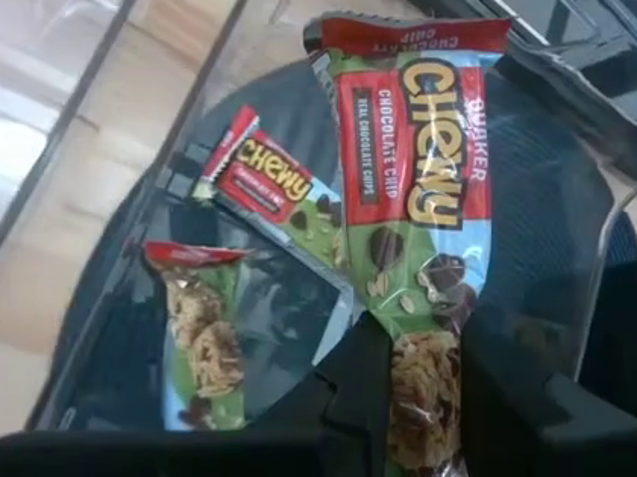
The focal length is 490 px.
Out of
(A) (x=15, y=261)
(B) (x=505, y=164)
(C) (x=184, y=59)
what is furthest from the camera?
(B) (x=505, y=164)

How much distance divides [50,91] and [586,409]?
208mm

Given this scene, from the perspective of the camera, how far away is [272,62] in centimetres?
23.5

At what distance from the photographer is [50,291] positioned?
0.193 m

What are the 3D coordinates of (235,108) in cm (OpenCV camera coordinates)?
(-3.6, -5.7, 22.2)

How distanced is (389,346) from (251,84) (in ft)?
0.570

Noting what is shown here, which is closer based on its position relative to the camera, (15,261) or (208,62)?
(15,261)

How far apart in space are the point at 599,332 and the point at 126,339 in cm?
20.4

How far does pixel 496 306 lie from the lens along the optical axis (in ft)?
0.877

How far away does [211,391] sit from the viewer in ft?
0.620

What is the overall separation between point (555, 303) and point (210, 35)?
0.783 feet

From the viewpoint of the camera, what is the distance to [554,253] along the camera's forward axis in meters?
0.287

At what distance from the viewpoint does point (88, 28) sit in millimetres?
205

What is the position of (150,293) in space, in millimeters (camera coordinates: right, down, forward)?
(-65, 21, 200)

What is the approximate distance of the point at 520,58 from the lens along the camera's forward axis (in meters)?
0.286

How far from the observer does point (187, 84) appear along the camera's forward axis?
219 millimetres

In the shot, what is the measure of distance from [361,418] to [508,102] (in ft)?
0.903

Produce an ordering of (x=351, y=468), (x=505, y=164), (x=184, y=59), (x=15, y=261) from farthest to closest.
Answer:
(x=505, y=164), (x=184, y=59), (x=15, y=261), (x=351, y=468)

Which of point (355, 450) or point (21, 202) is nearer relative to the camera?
point (355, 450)

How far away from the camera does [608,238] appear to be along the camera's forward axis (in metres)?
0.312

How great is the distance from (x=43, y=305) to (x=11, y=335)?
0.014m

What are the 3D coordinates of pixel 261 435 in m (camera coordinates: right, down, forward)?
(-0.004, 0.014, 0.036)

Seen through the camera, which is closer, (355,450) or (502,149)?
(355,450)
